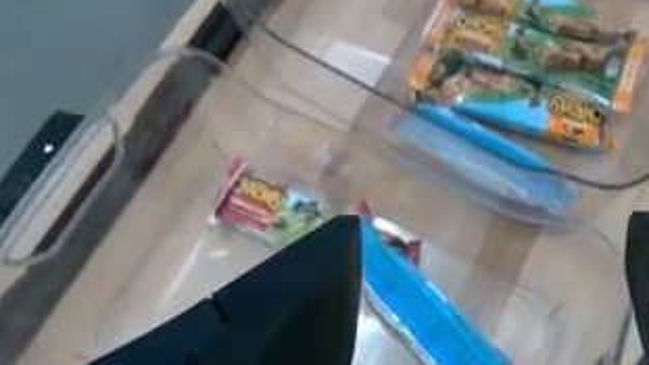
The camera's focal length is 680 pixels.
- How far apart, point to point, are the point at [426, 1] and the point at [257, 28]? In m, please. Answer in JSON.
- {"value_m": 0.115}
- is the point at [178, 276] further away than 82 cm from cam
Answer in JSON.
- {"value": false}
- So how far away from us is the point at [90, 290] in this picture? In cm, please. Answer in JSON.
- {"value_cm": 41.2}
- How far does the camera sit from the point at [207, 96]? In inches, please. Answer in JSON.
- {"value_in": 17.6}
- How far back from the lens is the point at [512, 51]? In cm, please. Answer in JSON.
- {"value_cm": 40.3}
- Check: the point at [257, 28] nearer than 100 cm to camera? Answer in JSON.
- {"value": true}
